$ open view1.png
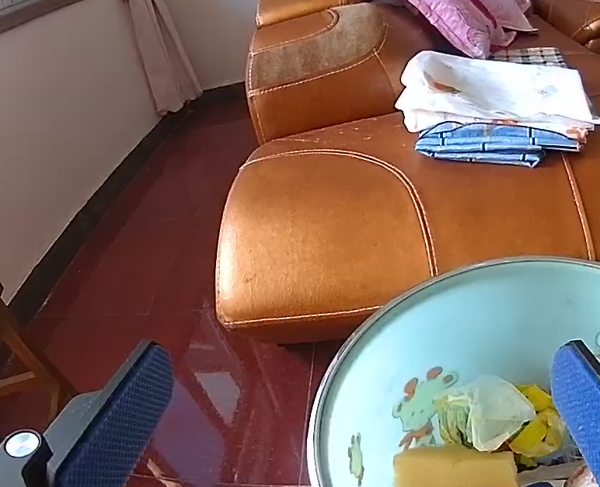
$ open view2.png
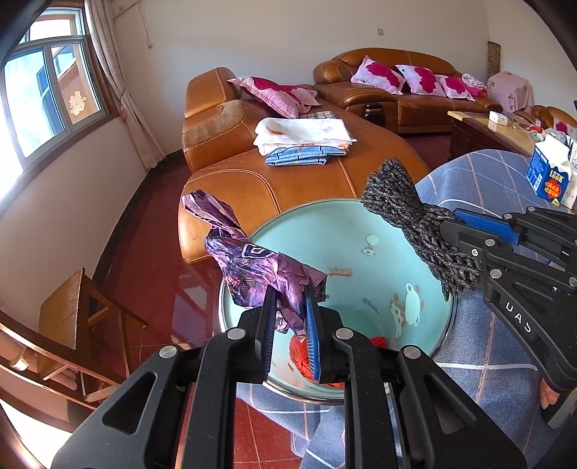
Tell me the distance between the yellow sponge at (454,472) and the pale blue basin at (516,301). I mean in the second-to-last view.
122 millimetres
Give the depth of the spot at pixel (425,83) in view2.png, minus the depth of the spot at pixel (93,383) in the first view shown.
364 millimetres
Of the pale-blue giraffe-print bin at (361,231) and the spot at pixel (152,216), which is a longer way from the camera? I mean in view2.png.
the spot at pixel (152,216)
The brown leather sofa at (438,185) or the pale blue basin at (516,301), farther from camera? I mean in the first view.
the brown leather sofa
